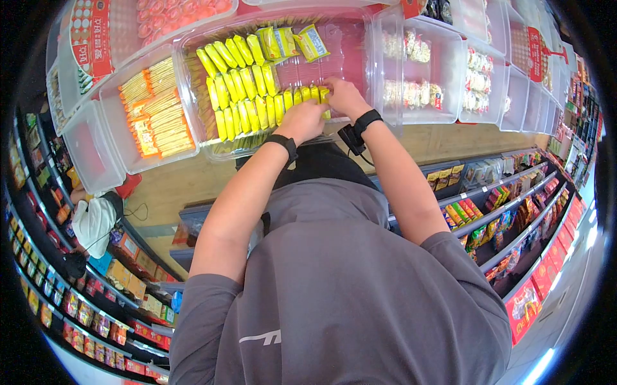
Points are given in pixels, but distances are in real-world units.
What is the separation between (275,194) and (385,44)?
1.596 ft

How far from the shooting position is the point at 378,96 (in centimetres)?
44.9

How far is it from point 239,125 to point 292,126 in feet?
0.636

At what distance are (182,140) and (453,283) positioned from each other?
0.625m

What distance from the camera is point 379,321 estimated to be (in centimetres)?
15.8

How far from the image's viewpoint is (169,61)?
1.183ft

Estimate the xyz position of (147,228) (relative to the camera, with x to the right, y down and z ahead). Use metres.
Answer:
(-1.822, 0.479, 1.665)

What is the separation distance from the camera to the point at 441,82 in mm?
535

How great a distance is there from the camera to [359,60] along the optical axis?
0.491 meters

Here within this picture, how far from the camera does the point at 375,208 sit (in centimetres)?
41.8

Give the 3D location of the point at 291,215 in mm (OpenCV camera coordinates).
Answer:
(-31, 55, 370)

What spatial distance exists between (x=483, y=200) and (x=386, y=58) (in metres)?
2.251

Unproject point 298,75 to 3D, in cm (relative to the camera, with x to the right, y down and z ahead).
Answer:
(-2.7, -31.4, 50.1)

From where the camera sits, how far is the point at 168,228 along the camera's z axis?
1.653m

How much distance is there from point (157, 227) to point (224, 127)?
190.9 centimetres

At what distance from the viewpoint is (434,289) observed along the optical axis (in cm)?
17.1

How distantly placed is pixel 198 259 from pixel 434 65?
0.863m

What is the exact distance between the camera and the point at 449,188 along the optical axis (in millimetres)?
1801
